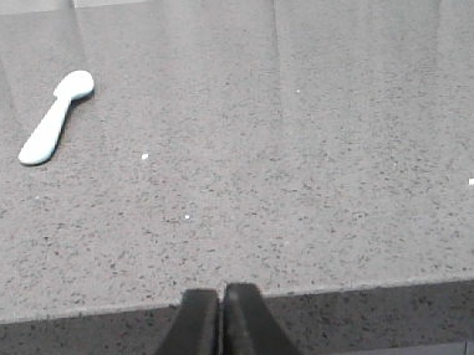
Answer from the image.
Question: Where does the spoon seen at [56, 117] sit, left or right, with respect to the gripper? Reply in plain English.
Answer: With the gripper as reference, the spoon seen at [56, 117] sits to the left.

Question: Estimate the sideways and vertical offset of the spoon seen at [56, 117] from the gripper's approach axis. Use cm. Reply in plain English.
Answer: To line the gripper up with the spoon seen at [56, 117] in its own frame, it should move 11.3 centimeters left and 6.1 centimeters down.

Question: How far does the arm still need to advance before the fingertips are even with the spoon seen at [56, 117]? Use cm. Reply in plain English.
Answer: The forward offset of the spoon seen at [56, 117] from the gripper's fingertips along the tool axis is 35.0 centimeters.

